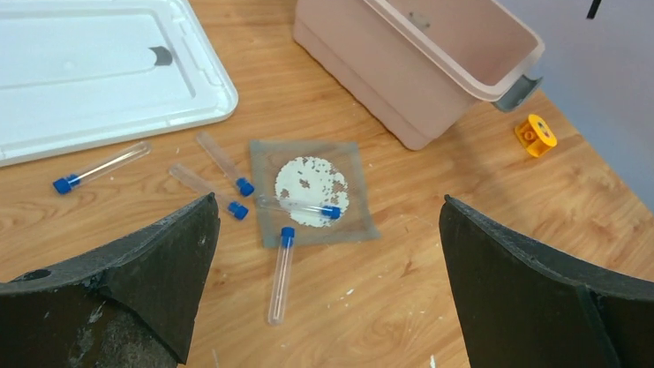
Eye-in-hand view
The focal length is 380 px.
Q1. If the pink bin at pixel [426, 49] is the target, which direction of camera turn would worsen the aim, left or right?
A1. Left.

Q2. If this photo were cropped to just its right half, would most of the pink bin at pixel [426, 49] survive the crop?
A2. Yes.

